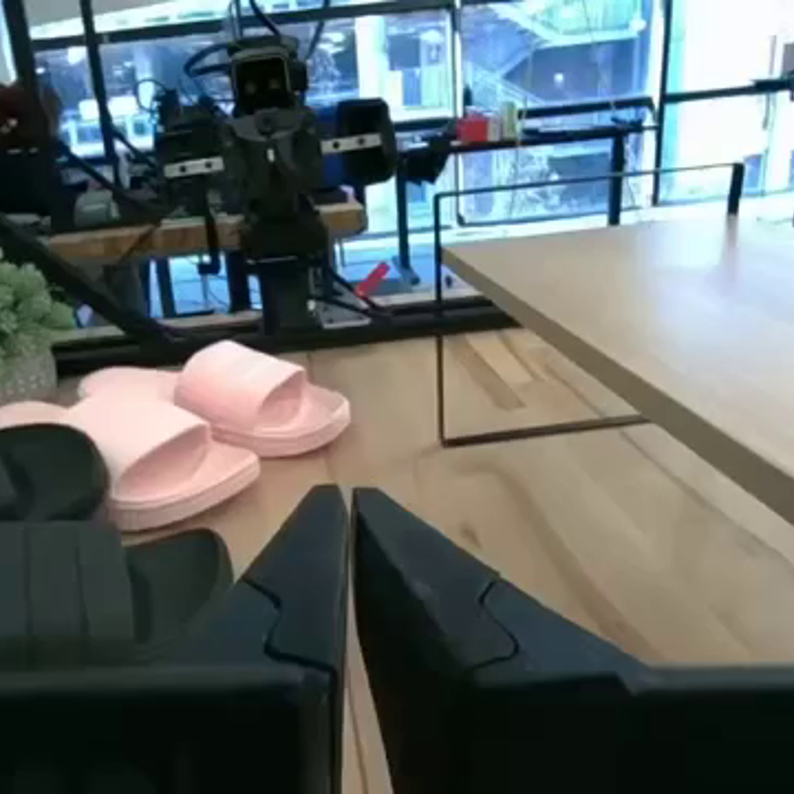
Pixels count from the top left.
Suppose the pink slide at pixel (276,415) gets nudged to the left in the picture; would it end up more centred?
=> No
If the pink slide at pixel (276,415) is the target, which direction of camera turn would correct the aim, left or right?
=> Left
